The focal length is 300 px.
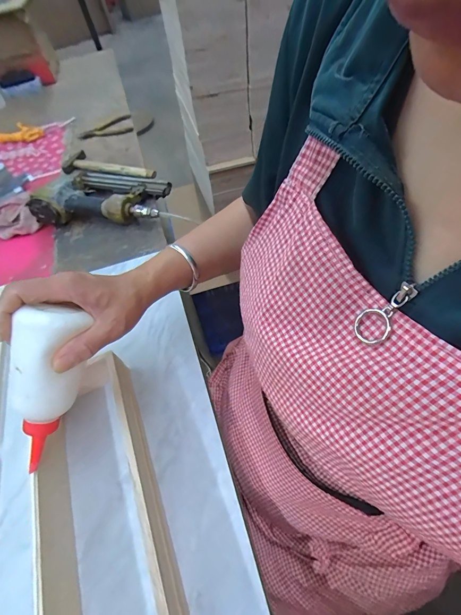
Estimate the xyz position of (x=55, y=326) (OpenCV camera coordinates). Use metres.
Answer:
(-0.144, 0.016, 0.247)

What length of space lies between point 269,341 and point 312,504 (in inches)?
8.59

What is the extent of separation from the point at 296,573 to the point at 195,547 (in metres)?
0.13

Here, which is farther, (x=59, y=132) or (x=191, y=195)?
(x=191, y=195)

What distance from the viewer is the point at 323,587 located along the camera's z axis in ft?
1.02

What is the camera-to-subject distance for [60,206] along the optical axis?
582 mm

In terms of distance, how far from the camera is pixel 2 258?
59.3 cm

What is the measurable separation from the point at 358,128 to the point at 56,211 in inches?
23.17

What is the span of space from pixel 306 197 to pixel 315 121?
0.140 feet

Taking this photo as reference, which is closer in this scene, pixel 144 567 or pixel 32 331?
pixel 32 331

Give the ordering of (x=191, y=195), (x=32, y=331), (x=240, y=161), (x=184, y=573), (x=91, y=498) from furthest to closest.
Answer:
(x=191, y=195) > (x=240, y=161) > (x=91, y=498) > (x=184, y=573) > (x=32, y=331)

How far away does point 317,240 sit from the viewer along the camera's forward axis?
0.18 meters

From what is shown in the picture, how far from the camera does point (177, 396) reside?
0.37 meters

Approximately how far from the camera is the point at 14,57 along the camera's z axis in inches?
39.77

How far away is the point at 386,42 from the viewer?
0.471ft

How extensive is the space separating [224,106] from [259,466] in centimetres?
58.0

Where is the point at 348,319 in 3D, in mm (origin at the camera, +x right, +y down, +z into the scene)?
(71, 7, 180)

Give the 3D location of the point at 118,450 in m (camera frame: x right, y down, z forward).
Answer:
(-0.128, 0.164, 0.344)

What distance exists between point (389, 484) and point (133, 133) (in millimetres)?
917

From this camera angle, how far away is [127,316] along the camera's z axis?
296 mm

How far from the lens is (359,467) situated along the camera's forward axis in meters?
0.17

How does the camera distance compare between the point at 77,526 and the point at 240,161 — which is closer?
the point at 77,526

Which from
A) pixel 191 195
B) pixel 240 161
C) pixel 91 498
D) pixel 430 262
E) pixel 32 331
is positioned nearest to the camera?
pixel 430 262
